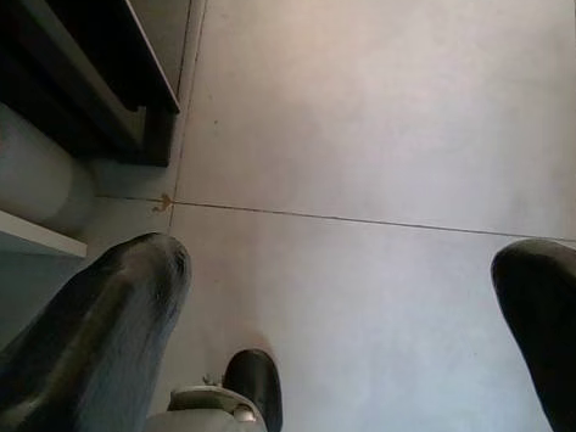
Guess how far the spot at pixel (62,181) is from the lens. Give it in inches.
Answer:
23.3
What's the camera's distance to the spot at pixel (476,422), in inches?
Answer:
24.9
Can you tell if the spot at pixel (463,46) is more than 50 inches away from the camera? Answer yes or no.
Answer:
no
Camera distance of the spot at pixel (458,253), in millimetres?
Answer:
671
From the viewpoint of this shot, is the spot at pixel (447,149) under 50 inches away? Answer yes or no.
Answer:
yes
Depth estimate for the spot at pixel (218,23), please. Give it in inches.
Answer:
28.9
